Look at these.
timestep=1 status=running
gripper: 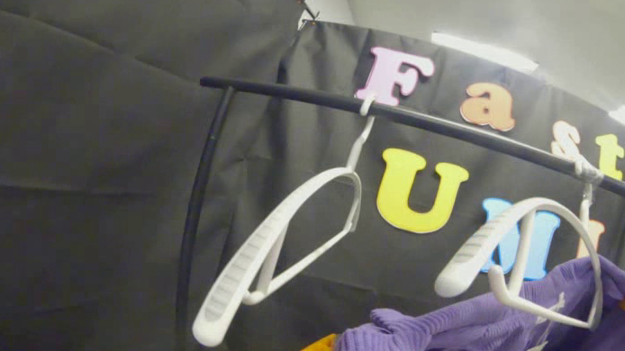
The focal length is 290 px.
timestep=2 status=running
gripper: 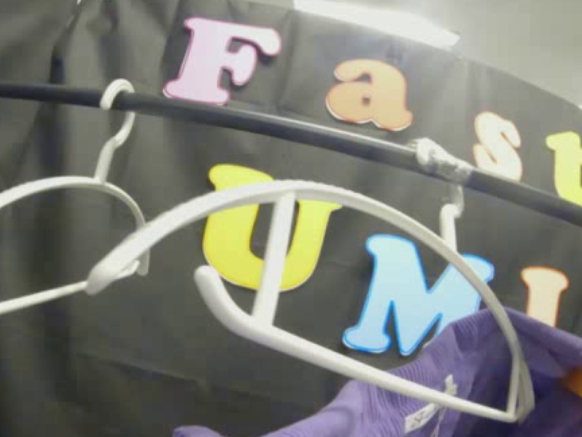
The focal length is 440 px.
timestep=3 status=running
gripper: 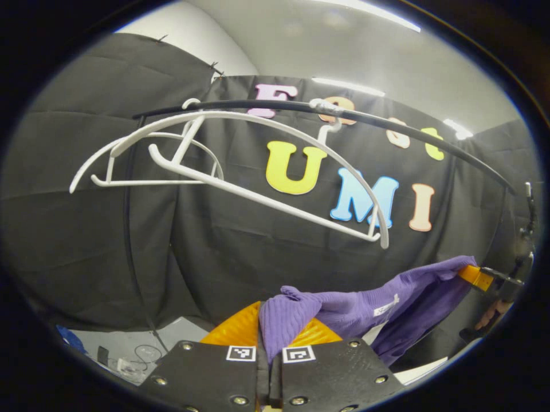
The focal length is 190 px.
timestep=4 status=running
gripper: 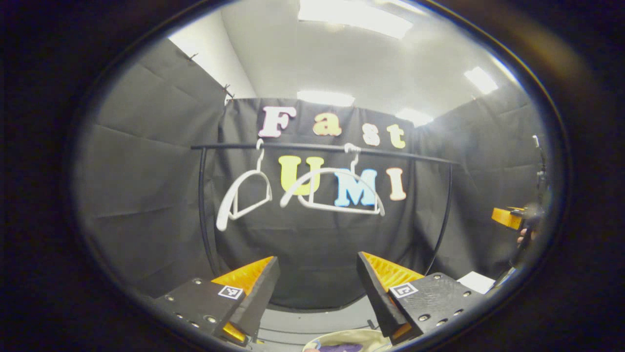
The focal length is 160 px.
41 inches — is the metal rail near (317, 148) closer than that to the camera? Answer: yes
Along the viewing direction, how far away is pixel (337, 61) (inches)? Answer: 73.7
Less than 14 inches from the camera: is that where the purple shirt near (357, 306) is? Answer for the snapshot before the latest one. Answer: yes
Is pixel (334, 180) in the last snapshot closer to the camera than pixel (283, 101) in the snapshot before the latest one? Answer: no
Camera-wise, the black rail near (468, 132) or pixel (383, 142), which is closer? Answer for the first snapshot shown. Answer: black rail near (468, 132)
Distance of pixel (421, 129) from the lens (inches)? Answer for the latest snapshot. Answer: 48.9
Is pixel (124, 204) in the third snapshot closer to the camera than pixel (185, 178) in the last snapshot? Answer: yes
